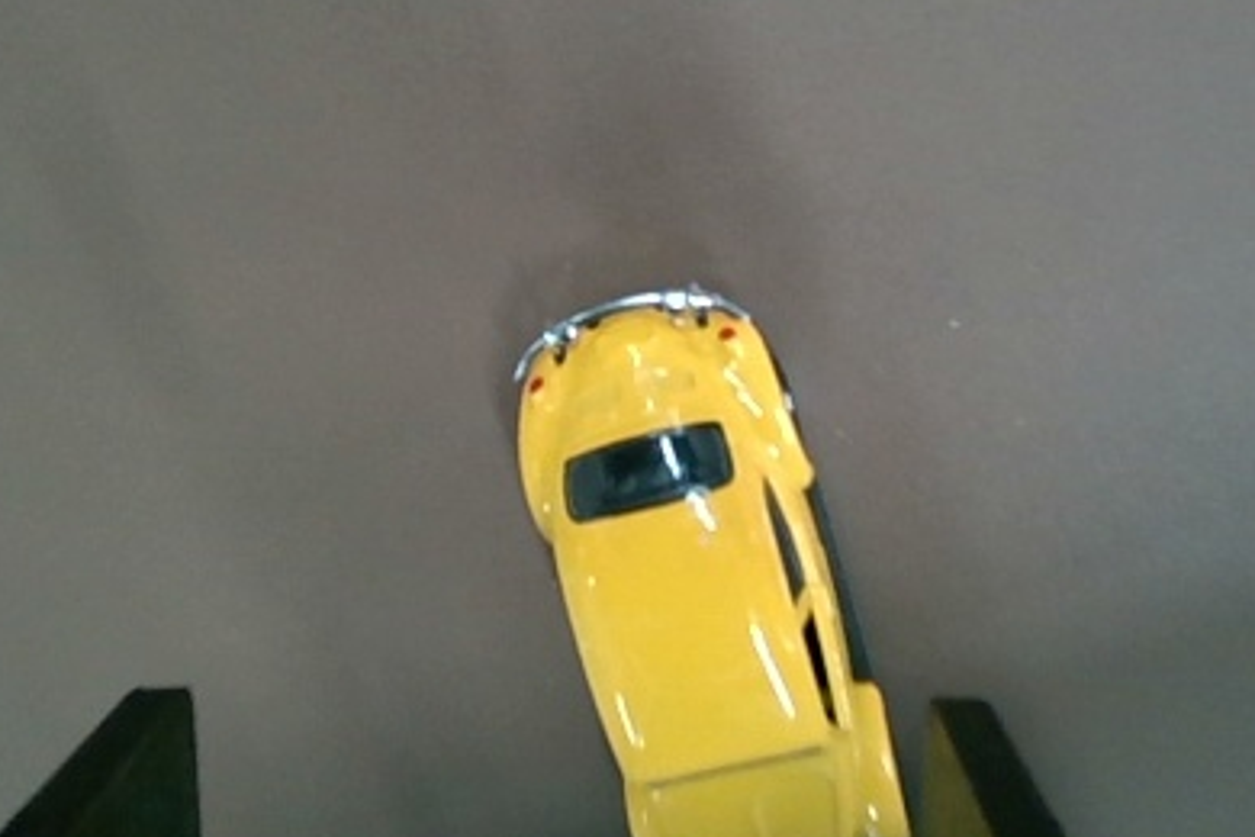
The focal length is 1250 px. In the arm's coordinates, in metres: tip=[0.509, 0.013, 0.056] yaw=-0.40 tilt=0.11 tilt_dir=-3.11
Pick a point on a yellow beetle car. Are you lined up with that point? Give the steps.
Yellow beetle car: at (664, 468)
Going straight down, the gripper lands at: (602, 621)
Error right in the image: about 0.010 m
Error up in the image: about 0.024 m
Image right, in the arm's axes = (cos(yaw), sin(yaw)) = (cos(-0.40), sin(-0.40)) = (0.921, -0.389)
Image up, in the arm's axes = (-sin(yaw), cos(yaw)) = (0.389, 0.921)
Move = error right * image right + error up * image up = 0.010 * (0.921, -0.389) + 0.024 * (0.389, 0.921) = (0.019, 0.018) m
Target = tip + move = (0.509, 0.013) + (0.019, 0.018) = (0.528, 0.031) m
Length of the move = sqrt(0.019^2 + 0.018^2) = 0.026 m
Lined up (within 0.02 m)? 0.026 >= 0.02, so no
